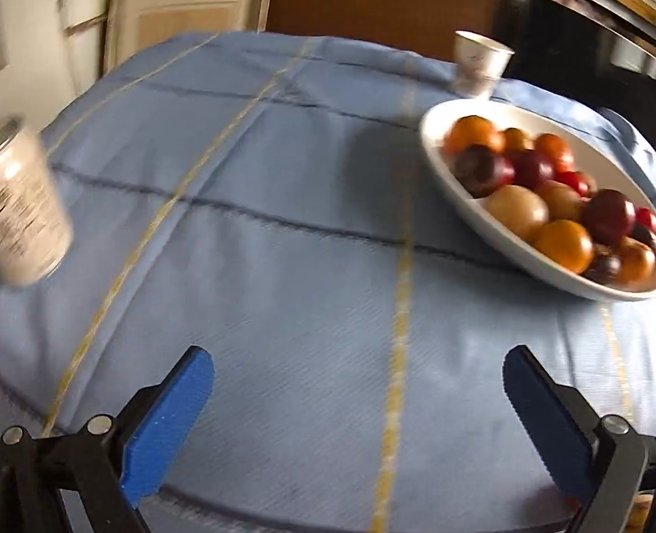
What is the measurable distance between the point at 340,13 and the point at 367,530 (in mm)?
1325

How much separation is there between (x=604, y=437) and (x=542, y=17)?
1310mm

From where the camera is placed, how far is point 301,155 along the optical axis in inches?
10.81

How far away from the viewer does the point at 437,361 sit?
172 millimetres

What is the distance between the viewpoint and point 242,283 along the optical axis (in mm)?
192

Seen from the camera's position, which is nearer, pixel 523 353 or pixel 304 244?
pixel 523 353

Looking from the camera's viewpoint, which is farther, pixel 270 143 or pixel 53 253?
pixel 270 143

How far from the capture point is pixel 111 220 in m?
0.211

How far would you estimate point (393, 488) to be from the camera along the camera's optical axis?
131 millimetres

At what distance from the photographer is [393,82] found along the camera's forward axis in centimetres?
40.9

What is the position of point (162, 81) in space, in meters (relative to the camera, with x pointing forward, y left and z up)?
(0.348, 0.200, 0.213)

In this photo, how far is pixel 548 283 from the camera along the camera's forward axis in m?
0.195

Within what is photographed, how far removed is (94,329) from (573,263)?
0.279m

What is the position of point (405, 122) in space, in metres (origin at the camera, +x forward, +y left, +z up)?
(0.334, -0.076, 0.144)

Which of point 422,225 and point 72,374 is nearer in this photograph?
point 72,374

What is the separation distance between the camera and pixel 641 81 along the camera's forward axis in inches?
32.63

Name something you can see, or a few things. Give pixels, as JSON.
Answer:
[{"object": "can", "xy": [11, 206]}]

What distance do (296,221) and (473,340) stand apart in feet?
0.424
